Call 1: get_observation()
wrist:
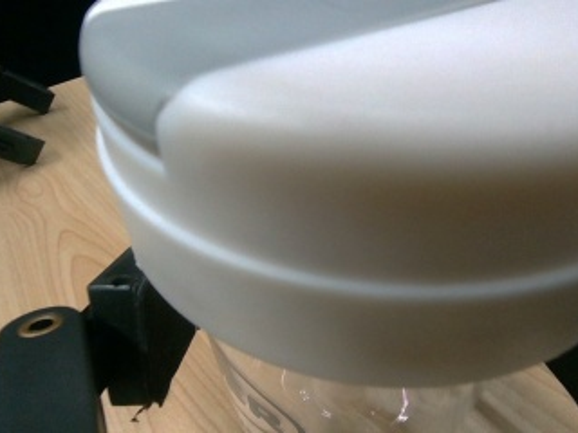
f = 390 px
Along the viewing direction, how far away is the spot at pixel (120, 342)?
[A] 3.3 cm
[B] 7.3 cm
B
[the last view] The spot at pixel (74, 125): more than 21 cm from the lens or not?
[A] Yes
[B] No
A
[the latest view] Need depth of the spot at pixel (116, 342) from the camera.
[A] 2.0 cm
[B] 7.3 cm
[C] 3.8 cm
B
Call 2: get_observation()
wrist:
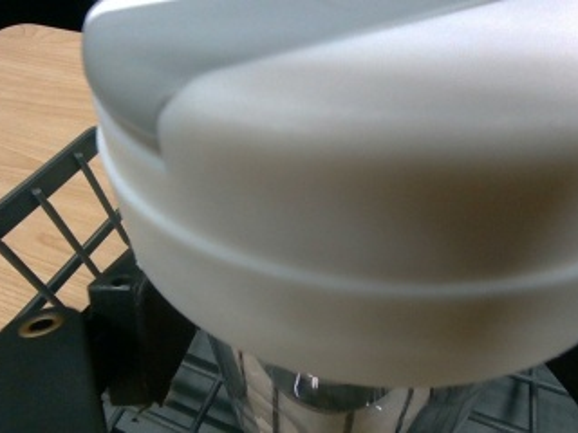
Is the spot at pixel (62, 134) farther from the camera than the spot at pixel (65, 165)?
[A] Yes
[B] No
A
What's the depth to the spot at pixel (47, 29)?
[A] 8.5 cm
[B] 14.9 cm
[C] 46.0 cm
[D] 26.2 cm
C
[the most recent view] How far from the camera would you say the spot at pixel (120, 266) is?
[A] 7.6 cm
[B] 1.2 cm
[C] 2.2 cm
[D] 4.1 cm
A
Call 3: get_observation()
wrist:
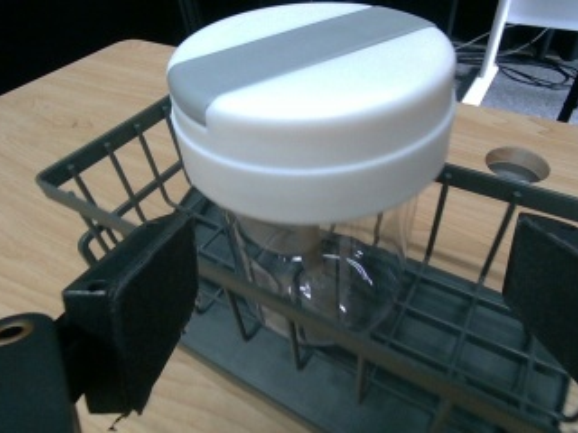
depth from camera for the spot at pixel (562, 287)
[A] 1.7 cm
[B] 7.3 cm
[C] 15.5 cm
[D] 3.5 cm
B
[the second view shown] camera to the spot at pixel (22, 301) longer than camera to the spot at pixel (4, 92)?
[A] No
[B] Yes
A
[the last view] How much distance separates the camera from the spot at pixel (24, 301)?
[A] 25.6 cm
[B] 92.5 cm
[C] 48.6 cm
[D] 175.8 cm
A
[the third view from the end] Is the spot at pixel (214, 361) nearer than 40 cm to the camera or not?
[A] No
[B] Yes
B
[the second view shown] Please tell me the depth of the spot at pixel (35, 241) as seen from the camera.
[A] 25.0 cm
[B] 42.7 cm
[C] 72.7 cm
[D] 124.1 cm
A
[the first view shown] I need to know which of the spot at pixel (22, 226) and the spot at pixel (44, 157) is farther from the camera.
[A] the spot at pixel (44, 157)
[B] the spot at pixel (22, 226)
A
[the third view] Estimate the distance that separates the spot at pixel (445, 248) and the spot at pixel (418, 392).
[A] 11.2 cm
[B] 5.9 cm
A
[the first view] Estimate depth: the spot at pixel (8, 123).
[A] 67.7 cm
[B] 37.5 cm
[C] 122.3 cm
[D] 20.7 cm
B
